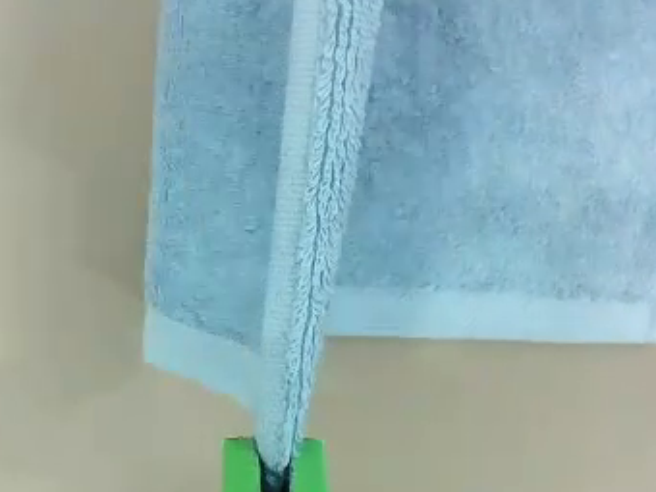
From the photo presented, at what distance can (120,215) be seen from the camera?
24.0cm

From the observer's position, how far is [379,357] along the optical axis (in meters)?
0.264

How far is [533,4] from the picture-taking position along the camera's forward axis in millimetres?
240

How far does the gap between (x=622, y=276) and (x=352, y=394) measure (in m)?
0.120

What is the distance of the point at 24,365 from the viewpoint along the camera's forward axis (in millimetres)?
247

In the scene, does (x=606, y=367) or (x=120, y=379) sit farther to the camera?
(x=606, y=367)

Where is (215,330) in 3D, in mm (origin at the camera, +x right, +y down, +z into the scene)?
(-41, 31, 253)

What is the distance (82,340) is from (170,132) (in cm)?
8.4

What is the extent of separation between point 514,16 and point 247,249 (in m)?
0.129

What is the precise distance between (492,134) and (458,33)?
3.8 centimetres

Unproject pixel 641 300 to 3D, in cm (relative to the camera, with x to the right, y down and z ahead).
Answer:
(13.1, 2.0, 27.1)

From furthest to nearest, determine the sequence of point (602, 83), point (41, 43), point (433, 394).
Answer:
point (433, 394) → point (602, 83) → point (41, 43)

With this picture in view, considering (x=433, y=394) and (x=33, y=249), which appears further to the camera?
(x=433, y=394)

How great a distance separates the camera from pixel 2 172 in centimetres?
23.1

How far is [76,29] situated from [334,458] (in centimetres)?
19.0

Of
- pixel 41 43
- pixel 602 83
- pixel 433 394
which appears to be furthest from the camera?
pixel 433 394

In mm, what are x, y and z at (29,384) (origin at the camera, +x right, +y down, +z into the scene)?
(-115, 52, 249)

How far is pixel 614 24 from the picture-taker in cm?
24.5

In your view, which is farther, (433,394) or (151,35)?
(433,394)

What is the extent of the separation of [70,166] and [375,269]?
0.378 ft

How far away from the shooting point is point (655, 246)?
0.876 ft

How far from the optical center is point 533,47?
244 millimetres

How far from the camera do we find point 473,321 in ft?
0.866
